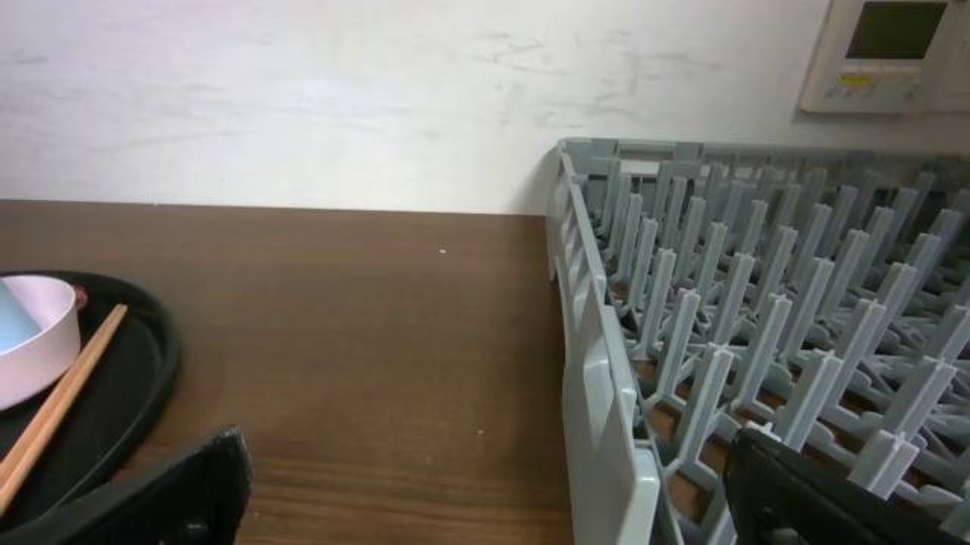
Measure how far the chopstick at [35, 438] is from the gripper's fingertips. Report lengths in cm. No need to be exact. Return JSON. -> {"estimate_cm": 33}
